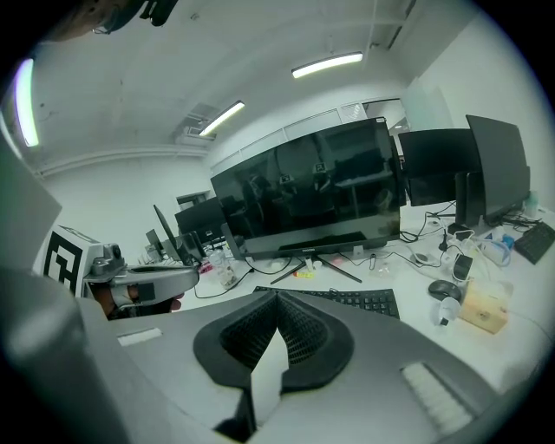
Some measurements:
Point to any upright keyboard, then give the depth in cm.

I don't see the upright keyboard anywhere in the frame.

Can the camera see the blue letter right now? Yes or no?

no

Find the real distance, not the image one, between the spot at <174, 165> and the spot at <220, 236>. (Unit: cm)

307.4cm

which of the spot at <370, 195> and the spot at <276, 195> does the camera see from farther away

the spot at <276, 195>

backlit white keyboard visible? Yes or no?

no

